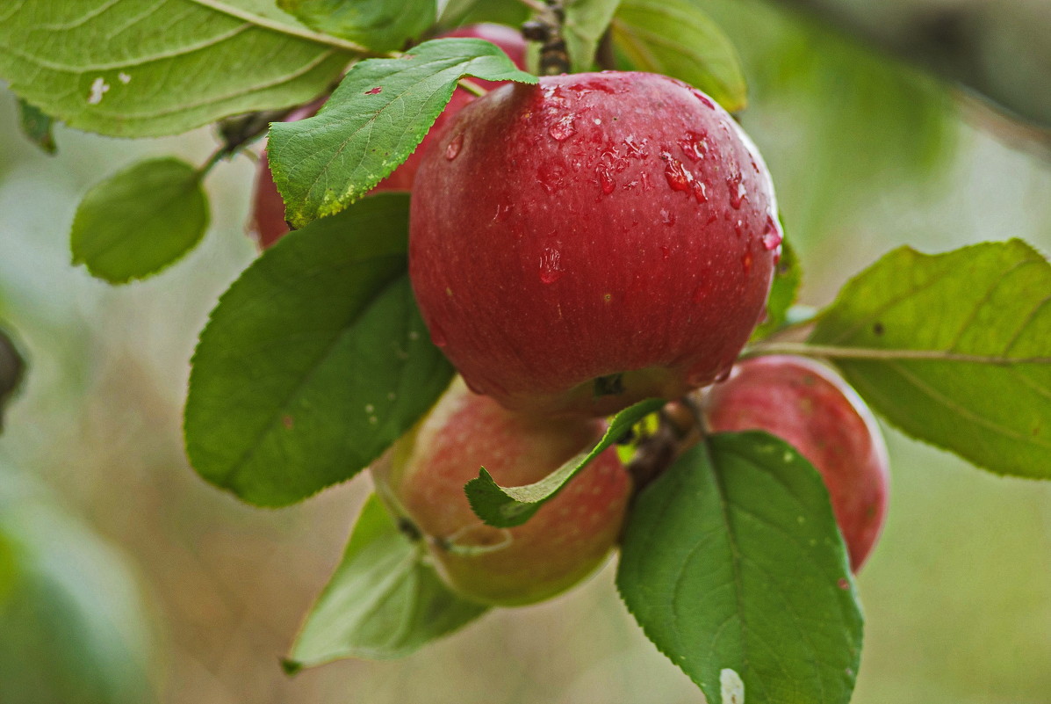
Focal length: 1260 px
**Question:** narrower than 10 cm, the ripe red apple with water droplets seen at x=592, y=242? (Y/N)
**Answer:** Y

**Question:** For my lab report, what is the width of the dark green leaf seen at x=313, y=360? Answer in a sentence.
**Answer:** The estimated width of the dark green leaf seen at x=313, y=360 is 5.1 cm.

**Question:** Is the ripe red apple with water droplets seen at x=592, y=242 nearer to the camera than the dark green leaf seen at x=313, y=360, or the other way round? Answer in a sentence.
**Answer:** In the comparison between the dark green leaf seen at x=313, y=360 and the ripe red apple with water droplets seen at x=592, y=242, the closer to the camera is the ripe red apple with water droplets.

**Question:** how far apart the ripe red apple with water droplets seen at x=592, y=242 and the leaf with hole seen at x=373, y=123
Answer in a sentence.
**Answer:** The distance from the ripe red apple with water droplets seen at x=592, y=242 to the leaf with hole seen at x=373, y=123 is 4.5 cm.

